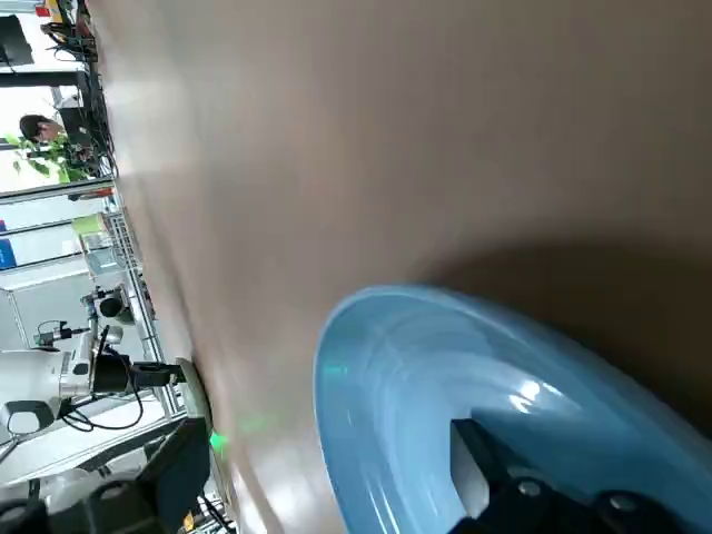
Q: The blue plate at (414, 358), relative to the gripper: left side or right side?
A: Right, as far as I can tell.
